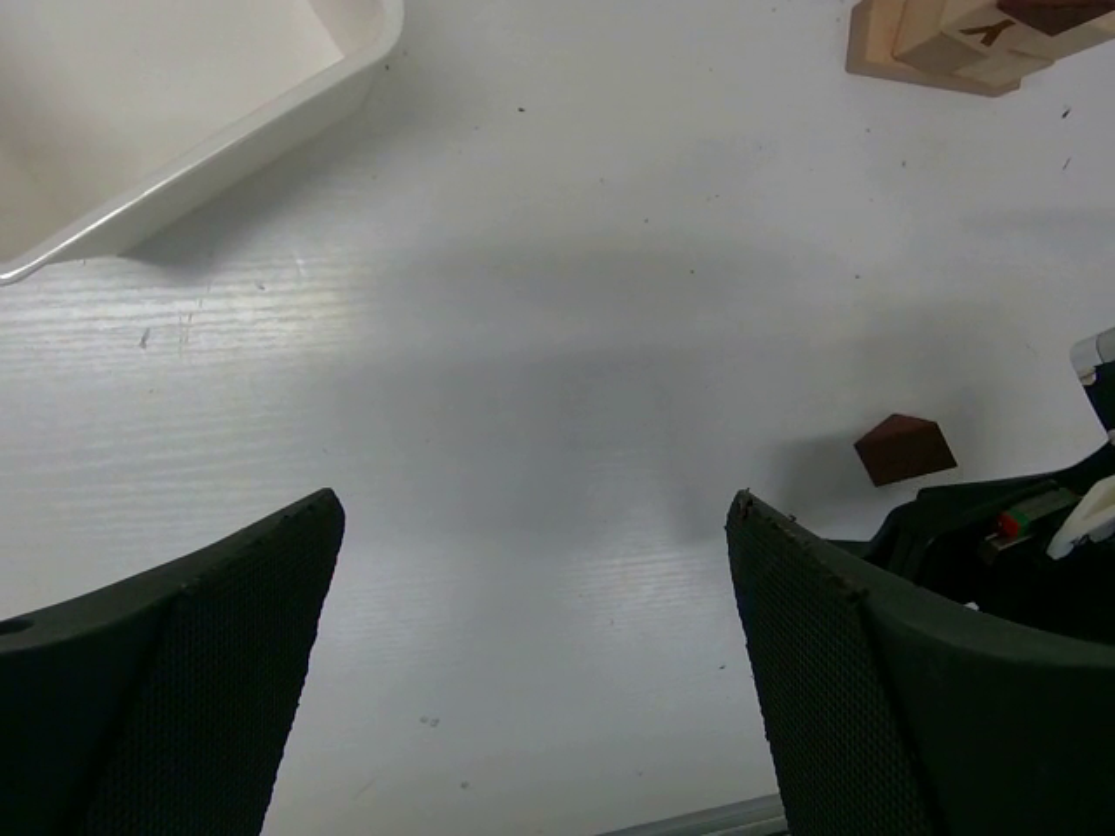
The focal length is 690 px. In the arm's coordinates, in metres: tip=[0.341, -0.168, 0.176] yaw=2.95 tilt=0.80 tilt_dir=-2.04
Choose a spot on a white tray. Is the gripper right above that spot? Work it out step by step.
White tray: at (141, 105)
Going straight down, the gripper lands at: (449, 418)
Error right in the image ≈ -0.114 m
Error up in the image ≈ 0.122 m
Image right, in the arm's axes = (cos(yaw), sin(yaw)) = (cos(2.95), sin(2.95)) = (-0.982, 0.190)
Image up, in the arm's axes = (-sin(yaw), cos(yaw)) = (-0.190, -0.982)
Move = error right × image right + error up × image up = -0.114 × (-0.982, 0.190) + 0.122 × (-0.190, -0.982) = (0.089, -0.141) m
Target = tip + move = (0.341, -0.168) + (0.089, -0.141) = (0.430, -0.309) m
Distance to move = √(0.089² + (-0.141)²) = 0.167 m
Lined up (within 0.02 m)? 0.167 ≥ 0.02, so no
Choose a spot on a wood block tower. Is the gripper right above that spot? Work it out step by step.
Wood block tower: at (978, 47)
Going straight down, the gripper lands at: (449, 418)
Error right in the image ≈ 0.223 m
Error up in the image ≈ 0.161 m
Image right, in the arm's axes = (cos(yaw), sin(yaw)) = (cos(2.95), sin(2.95)) = (-0.982, 0.190)
Image up, in the arm's axes = (-sin(yaw), cos(yaw)) = (-0.190, -0.982)
Move = error right × image right + error up × image up = 0.223 × (-0.982, 0.190) + 0.161 × (-0.190, -0.982) = (-0.250, -0.116) m
Target = tip + move = (0.341, -0.168) + (-0.250, -0.116) = (0.091, -0.284) m
Distance to move = √((-0.250)² + (-0.116)²) = 0.276 m
Lined up (within 0.02 m)? 0.276 ≥ 0.02, so no
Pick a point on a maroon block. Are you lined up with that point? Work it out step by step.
Maroon block: at (903, 448)
Going straight down, the gripper lands at: (449, 418)
Error right in the image ≈ 0.227 m
Error up in the image ≈ -0.018 m
Image right, in the arm's axes = (cos(yaw), sin(yaw)) = (cos(2.95), sin(2.95)) = (-0.982, 0.190)
Image up, in the arm's axes = (-sin(yaw), cos(yaw)) = (-0.190, -0.982)
Move = error right × image right + error up × image up = 0.227 × (-0.982, 0.190) + (-0.018) × (-0.190, -0.982) = (-0.219, 0.061) m
Target = tip + move = (0.341, -0.168) + (-0.219, 0.061) = (0.122, -0.107) m
Distance to move = √((-0.219)² + 0.061²) = 0.227 m
Lined up (within 0.02 m)? 0.227 ≥ 0.02, so no
